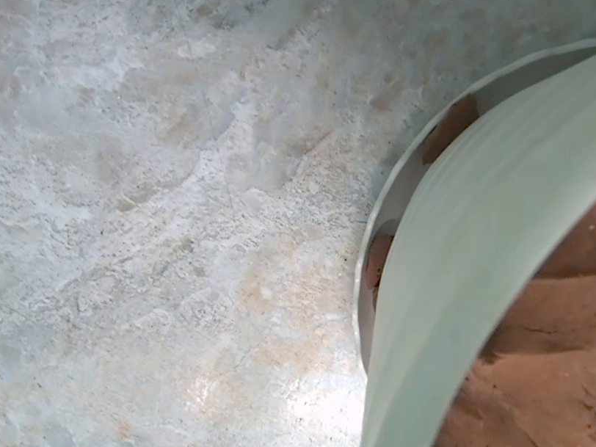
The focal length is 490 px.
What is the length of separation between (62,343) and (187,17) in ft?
0.541

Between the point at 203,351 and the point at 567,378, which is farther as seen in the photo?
the point at 203,351

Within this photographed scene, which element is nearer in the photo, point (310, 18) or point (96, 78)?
point (310, 18)

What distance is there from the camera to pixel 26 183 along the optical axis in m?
0.263

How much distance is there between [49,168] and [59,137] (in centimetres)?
1.5

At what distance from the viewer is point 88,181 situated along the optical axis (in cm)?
25.8

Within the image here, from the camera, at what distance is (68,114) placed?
0.254 m

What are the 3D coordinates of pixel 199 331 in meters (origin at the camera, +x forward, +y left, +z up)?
(0.260, 0.048, -0.052)

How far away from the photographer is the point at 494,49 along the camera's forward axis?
216mm

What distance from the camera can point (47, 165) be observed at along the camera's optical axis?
0.853 feet

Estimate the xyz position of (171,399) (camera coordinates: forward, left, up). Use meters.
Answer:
(0.268, 0.064, -0.087)

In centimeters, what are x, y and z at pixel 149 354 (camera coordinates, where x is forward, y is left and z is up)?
(26.6, 7.4, -6.4)

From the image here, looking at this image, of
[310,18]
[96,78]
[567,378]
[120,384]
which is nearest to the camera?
[567,378]

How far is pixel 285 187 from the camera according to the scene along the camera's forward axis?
0.792 feet

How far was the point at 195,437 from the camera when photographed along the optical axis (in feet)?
0.883

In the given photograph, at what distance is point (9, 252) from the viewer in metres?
0.270

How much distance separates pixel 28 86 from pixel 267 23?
116 millimetres

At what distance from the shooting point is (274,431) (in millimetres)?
261

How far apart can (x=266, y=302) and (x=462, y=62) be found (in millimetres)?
142

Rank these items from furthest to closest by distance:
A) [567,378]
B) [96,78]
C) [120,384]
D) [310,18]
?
[120,384] → [96,78] → [310,18] → [567,378]

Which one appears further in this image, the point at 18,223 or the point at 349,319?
the point at 18,223

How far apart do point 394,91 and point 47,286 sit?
19.4 cm

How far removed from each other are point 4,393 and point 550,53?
1.038 ft
